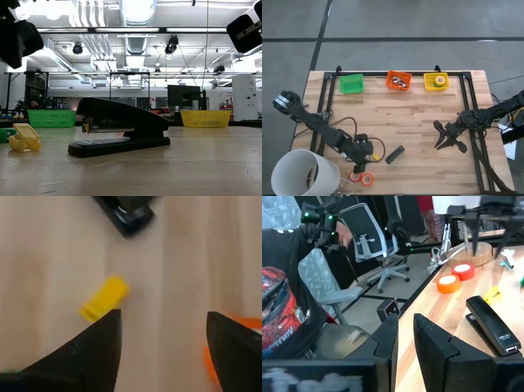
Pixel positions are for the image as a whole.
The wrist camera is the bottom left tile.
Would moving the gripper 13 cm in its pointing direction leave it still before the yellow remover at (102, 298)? nope
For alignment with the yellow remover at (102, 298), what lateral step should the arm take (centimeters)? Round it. left: 4 cm
